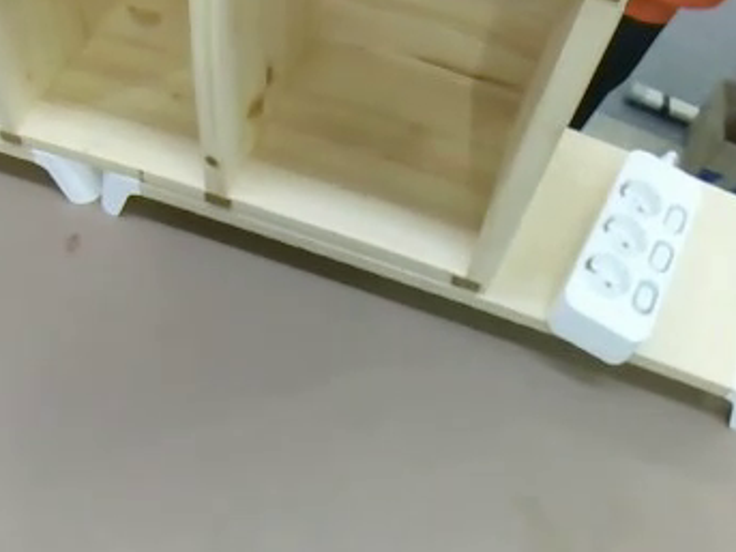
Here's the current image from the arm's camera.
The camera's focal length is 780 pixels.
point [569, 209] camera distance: 60.9 cm
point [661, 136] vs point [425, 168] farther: Point [661, 136]
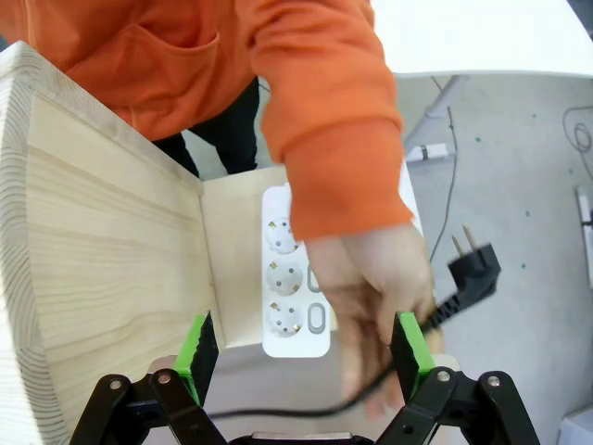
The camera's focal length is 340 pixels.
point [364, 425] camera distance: 39.8 cm
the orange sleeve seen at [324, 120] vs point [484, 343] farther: Point [484, 343]
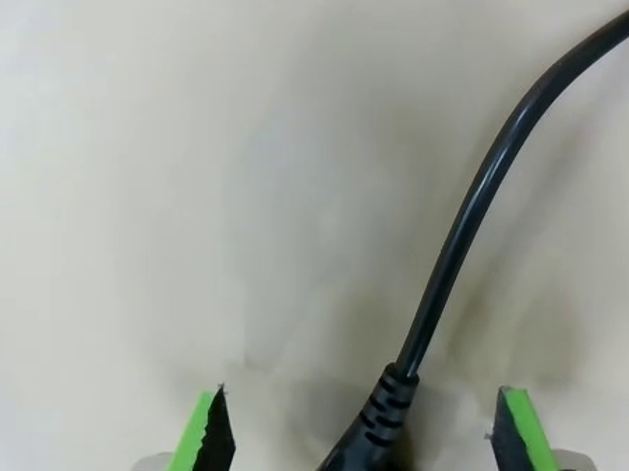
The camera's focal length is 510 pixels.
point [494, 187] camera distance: 12.8 cm
